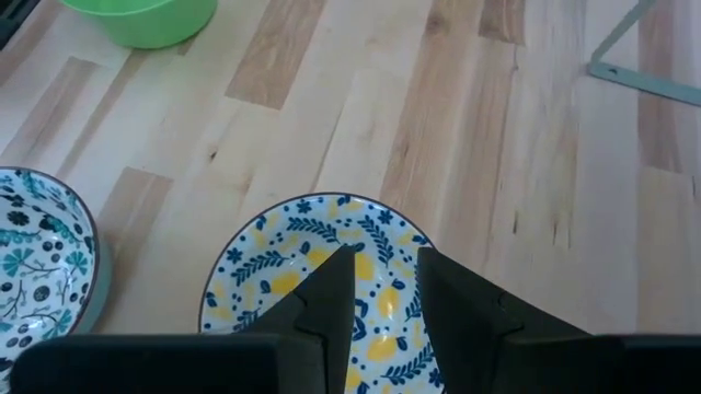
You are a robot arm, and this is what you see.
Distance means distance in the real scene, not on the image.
The distance separating the point at column 474, row 19 and the point at column 375, row 251 is roughly 0.227 m.
The segment joining the point at column 136, row 73 and the point at column 415, row 309 has a length of 0.270 m.
The straight-line distance between the point at column 211, row 185 and the point at column 457, row 68 is 0.208 m.
In this image, the depth of the point at column 474, row 19 is roughly 0.302 m.
Of the point at column 457, row 68 and the point at column 49, row 203, the camera is closer to the point at column 49, row 203.
Of the point at column 136, row 73 and the point at column 375, row 251, nearest the camera position is the point at column 375, row 251.
